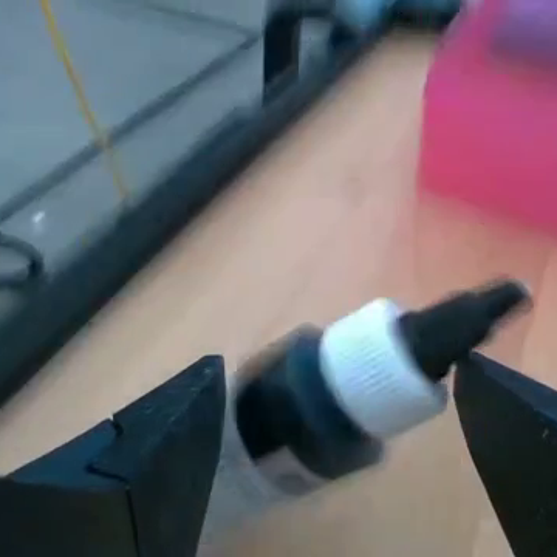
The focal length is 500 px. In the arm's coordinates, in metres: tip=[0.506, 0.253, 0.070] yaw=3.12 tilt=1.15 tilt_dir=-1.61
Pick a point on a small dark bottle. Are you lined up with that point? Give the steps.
Small dark bottle: at (356, 386)
Going straight down, the gripper lands at: (336, 371)
Error right in the picture ≈ 0.001 m
Error up in the picture ≈ -0.013 m
Picture right, in the arm's axes = (cos(yaw), sin(yaw)) = (cos(3.12), sin(3.12)) = (-1.000, 0.022)
Picture up, in the arm's axes = (-sin(yaw), cos(yaw)) = (-0.022, -1.000)
Move = error right × picture right + error up × picture up = 0.001 × (-1.000, 0.022) + (-0.013) × (-0.022, -1.000) = (-0.001, 0.013) m
Target = tip + move = (0.506, 0.253) + (-0.001, 0.013) = (0.505, 0.266) m
Length of the move = √((-0.001)² + 0.013²) = 0.013 m
Lined up (within 0.02 m)? 0.013 < 0.02, so yes
